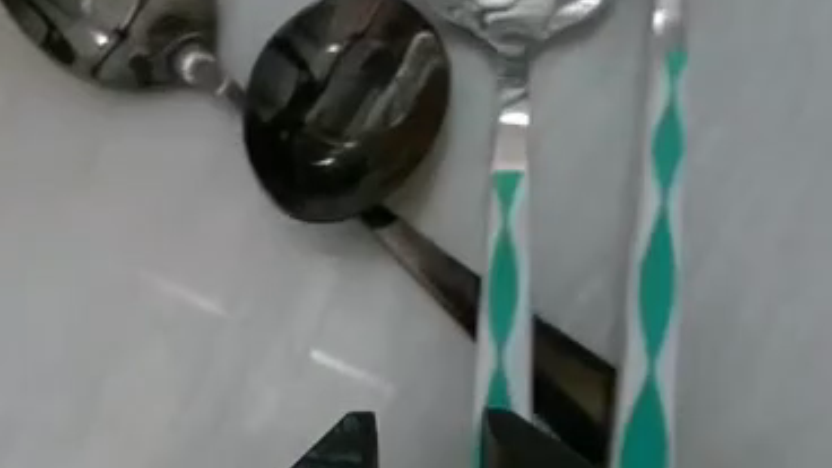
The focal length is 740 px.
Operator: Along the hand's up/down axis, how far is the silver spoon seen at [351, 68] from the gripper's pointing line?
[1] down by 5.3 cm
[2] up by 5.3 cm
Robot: 2
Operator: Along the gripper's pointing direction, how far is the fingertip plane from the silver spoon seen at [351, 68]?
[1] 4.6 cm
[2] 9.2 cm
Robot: 1
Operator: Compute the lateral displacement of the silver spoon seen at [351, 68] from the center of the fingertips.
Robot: left by 1.0 cm
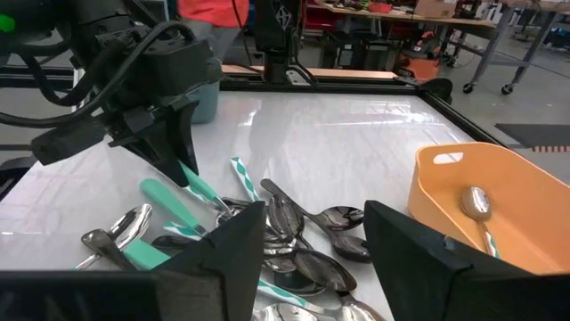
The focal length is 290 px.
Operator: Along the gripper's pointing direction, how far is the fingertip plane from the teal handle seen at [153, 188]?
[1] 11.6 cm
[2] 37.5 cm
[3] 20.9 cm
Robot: 3
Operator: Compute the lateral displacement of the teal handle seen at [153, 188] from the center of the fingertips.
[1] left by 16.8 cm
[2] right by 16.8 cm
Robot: 1
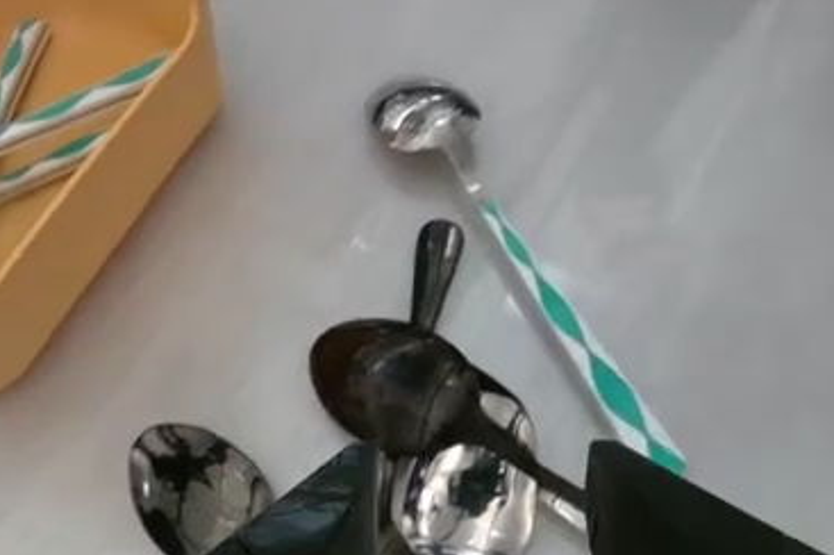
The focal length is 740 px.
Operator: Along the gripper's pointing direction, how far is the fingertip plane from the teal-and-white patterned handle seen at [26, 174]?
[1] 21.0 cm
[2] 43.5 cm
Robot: 1
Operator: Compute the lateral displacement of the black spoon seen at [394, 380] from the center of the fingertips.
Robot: left by 1.4 cm
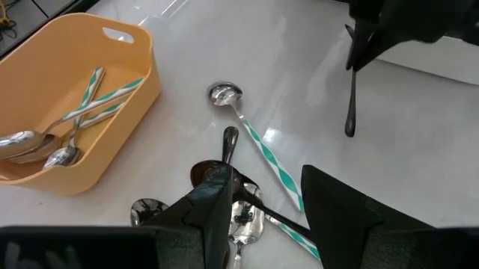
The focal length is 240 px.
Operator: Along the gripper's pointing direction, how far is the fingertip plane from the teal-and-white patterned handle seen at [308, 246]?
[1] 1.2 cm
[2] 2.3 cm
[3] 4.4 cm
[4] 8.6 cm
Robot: 4
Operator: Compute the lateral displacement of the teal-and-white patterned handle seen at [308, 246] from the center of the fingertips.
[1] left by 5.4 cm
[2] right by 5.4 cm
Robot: 2
